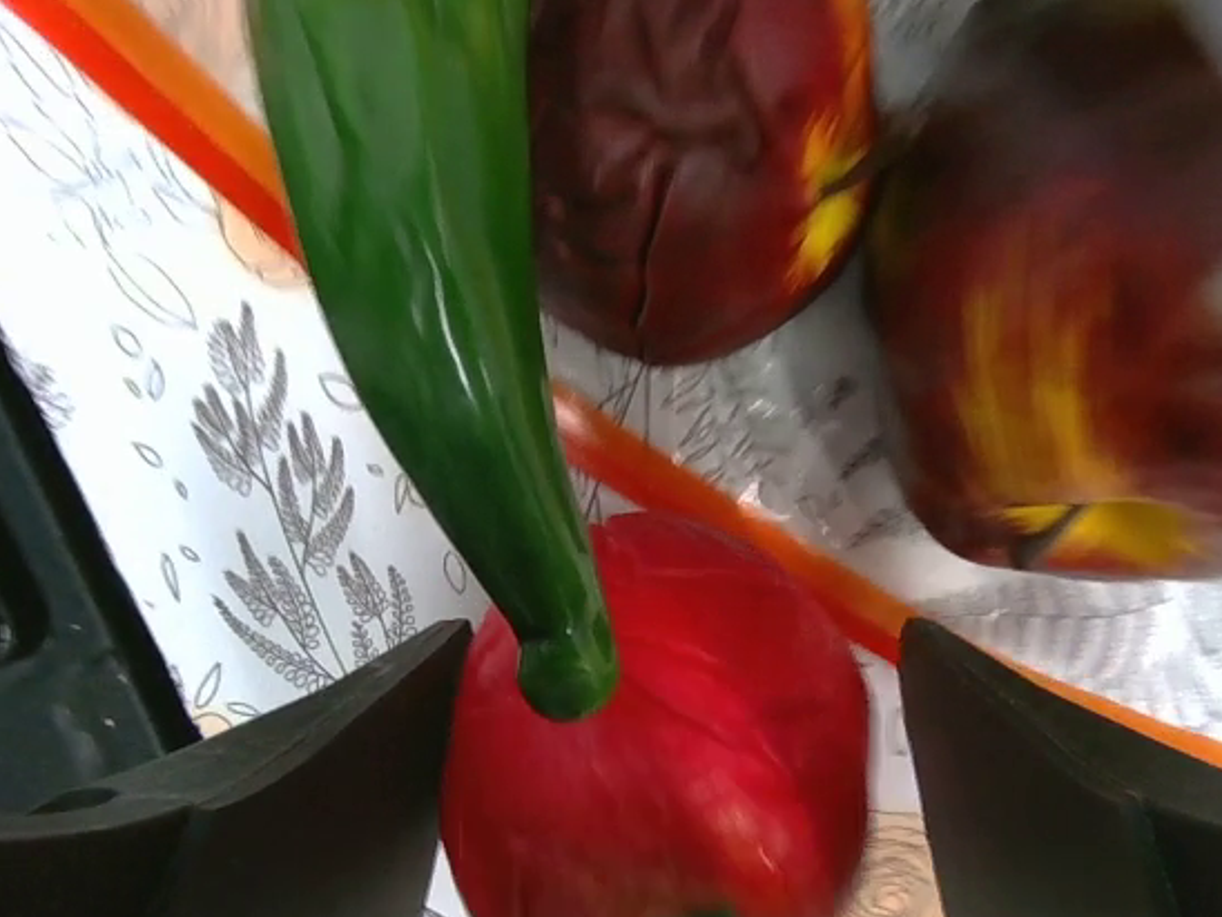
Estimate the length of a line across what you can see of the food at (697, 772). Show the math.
True span ≈ 5.4 cm
Endpoints: (453, 736), (865, 797)
Span in the image = √((865 − 453)² + (797 − 736)²) = 416 px
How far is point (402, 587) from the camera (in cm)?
16.7
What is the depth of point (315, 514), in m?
0.17
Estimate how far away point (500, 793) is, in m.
0.11
